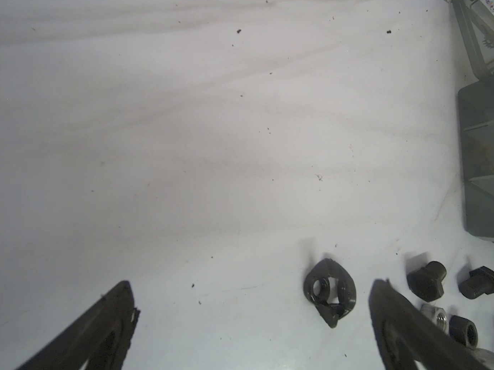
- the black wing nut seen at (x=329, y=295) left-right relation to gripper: right
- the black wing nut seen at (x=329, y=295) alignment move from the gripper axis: right 2.2 inches, down 3.0 inches
